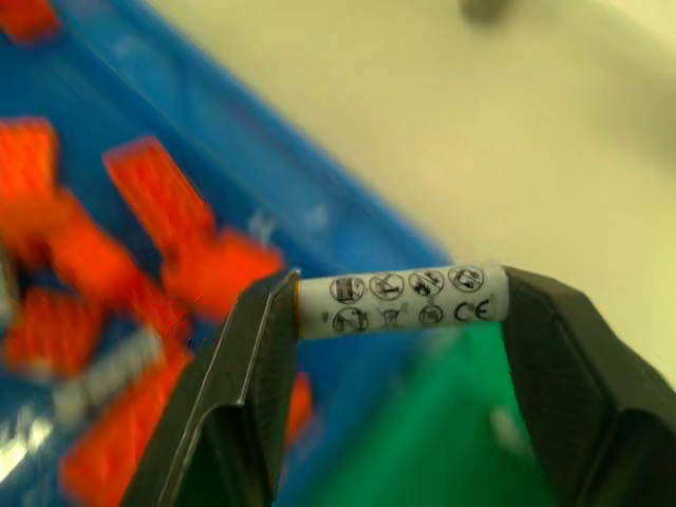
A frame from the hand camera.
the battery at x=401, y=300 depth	89 millimetres
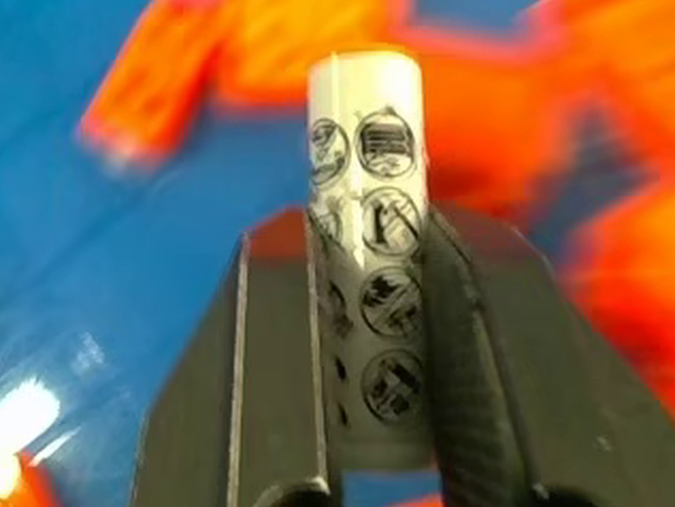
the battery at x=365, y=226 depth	93 millimetres
